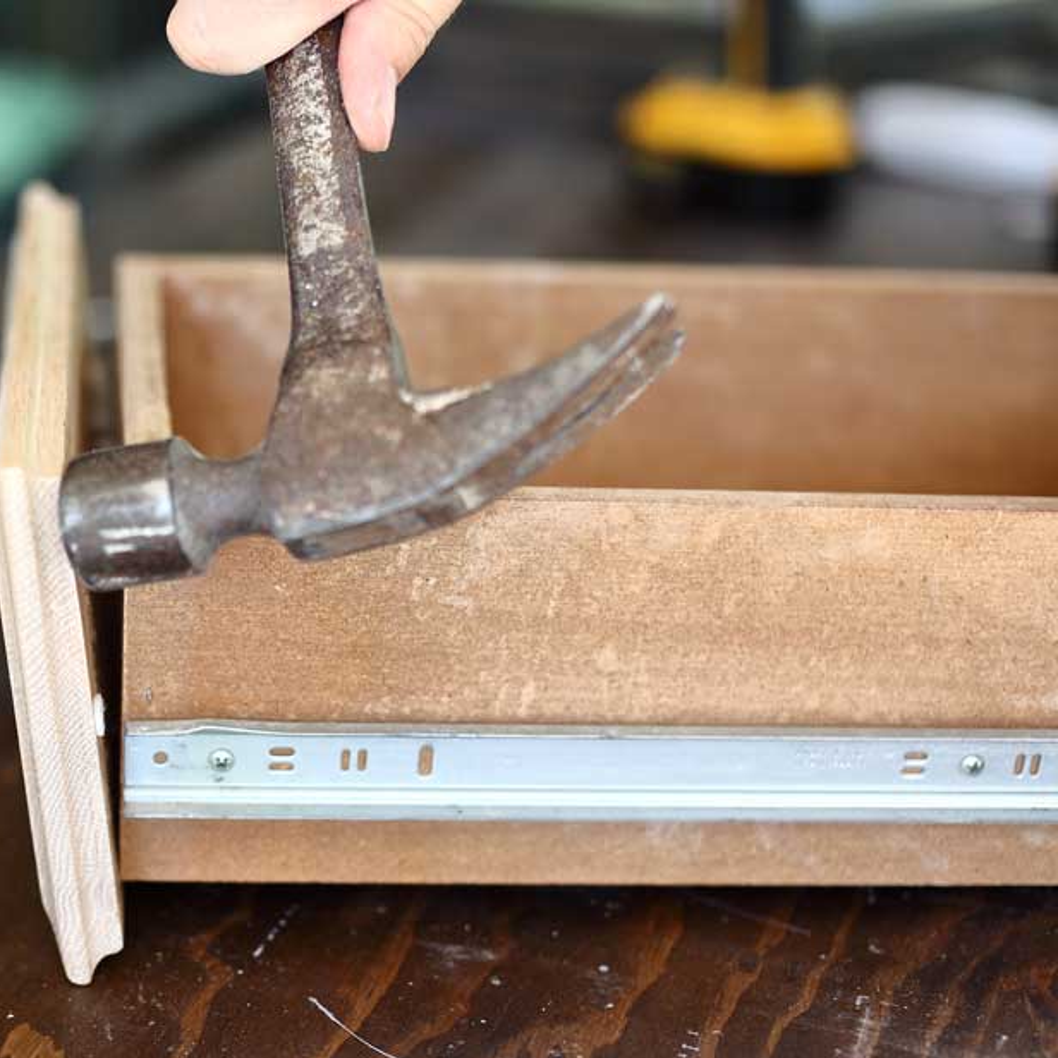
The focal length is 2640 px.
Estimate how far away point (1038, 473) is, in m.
0.732
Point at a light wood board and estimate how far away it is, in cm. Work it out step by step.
Location: (52, 588)
Endpoints: (24, 194), (81, 981)
Span in pixels = √((81 − 24)² + (981 − 194)²) = 789 px
Actual span ≈ 16.6 cm
Depth = focal length × actual span ÷ span in pixels = 2640 × 16.6 ÷ 789 = 55.5 cm
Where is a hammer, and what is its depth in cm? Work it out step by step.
Location: (344, 395)
Endpoints: (76, 565), (662, 296)
Span in pixels = √((662 − 76)² + (565 − 296)²) = 645 px
Actual span ≈ 12.7 cm
Depth = focal length × actual span ÷ span in pixels = 2640 × 12.7 ÷ 645 = 52.0 cm
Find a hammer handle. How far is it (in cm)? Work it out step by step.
Location: (325, 201)
Endpoints: (301, 43), (342, 342)
Span in pixels = √((342 − 301)² + (342 − 43)²) = 302 px
Actual span ≈ 6.3 cm
Depth = focal length × actual span ÷ span in pixels = 2640 × 6.3 ÷ 302 = 55.1 cm
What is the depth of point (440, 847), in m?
0.589
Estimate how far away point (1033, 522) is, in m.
0.549
